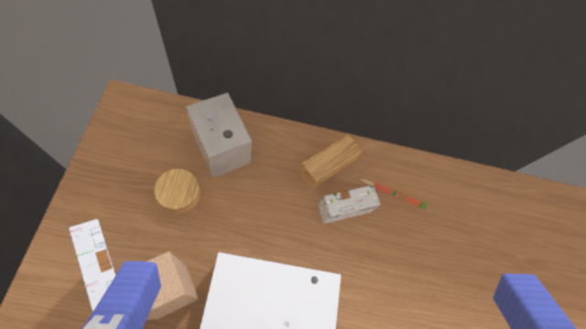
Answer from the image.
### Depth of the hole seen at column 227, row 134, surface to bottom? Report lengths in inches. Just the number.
0.8

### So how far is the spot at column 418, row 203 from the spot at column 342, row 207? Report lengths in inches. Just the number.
5.4

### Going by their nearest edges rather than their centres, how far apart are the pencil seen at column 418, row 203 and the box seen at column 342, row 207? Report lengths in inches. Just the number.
0.6

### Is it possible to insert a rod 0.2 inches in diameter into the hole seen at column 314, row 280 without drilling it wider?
Yes.

